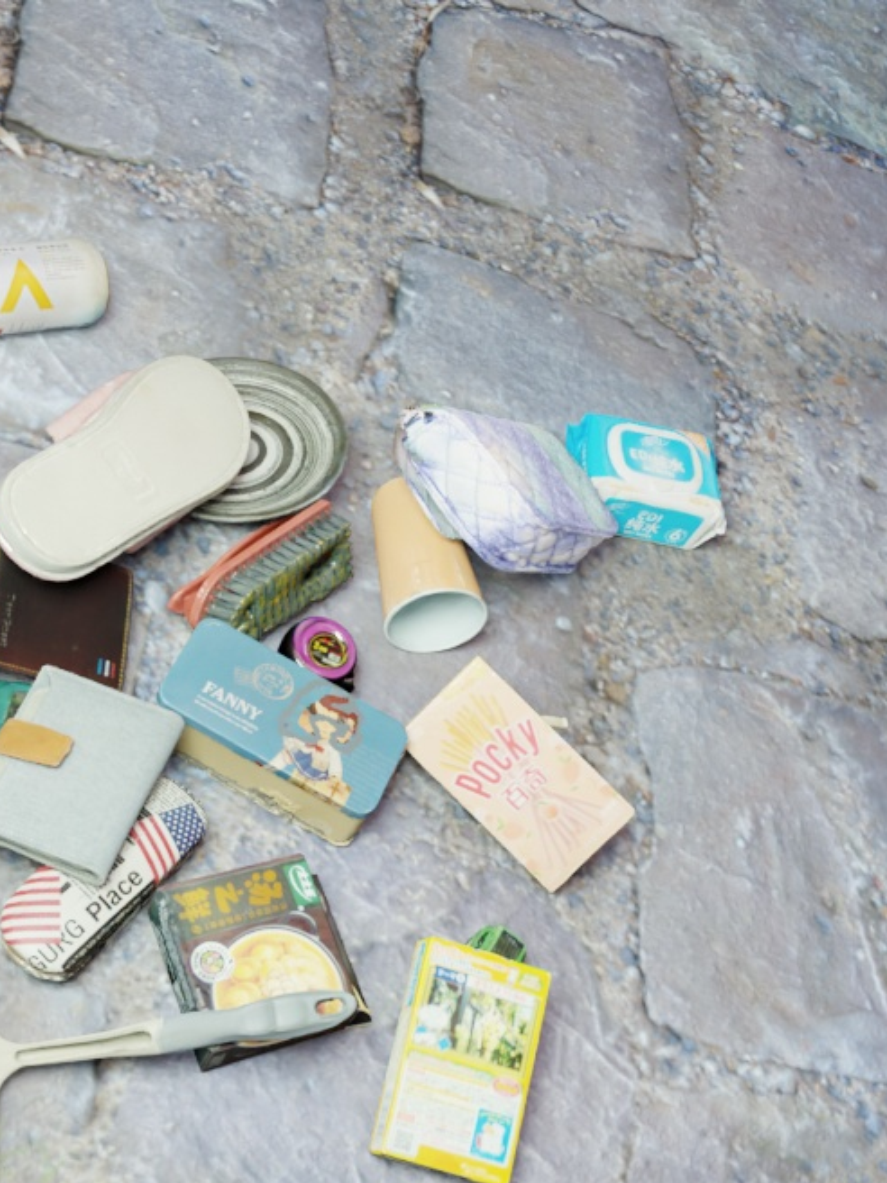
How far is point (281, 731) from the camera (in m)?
1.115
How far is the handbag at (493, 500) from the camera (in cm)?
126.9
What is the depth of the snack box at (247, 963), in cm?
106.4
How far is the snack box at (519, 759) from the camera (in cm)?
117.0
